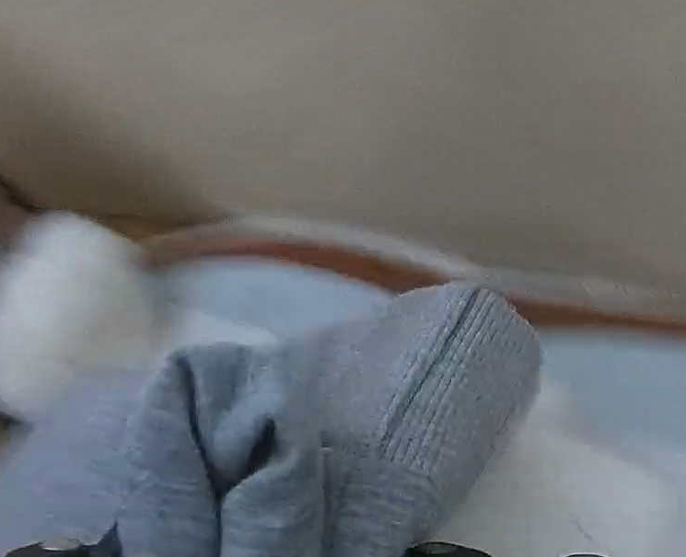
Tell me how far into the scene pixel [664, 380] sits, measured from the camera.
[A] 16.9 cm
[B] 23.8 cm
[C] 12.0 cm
[B] 23.8 cm

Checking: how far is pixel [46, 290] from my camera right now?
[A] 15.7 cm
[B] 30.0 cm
[B] 30.0 cm

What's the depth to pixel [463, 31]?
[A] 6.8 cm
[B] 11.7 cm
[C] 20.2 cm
[C] 20.2 cm

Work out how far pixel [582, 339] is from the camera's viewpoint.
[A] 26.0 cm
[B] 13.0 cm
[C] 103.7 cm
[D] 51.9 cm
[A] 26.0 cm

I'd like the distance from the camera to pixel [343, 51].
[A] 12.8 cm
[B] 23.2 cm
[B] 23.2 cm

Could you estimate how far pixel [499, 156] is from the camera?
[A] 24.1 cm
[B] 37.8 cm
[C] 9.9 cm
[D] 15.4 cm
[A] 24.1 cm

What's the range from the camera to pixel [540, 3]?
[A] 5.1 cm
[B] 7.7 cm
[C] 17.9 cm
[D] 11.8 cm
[C] 17.9 cm

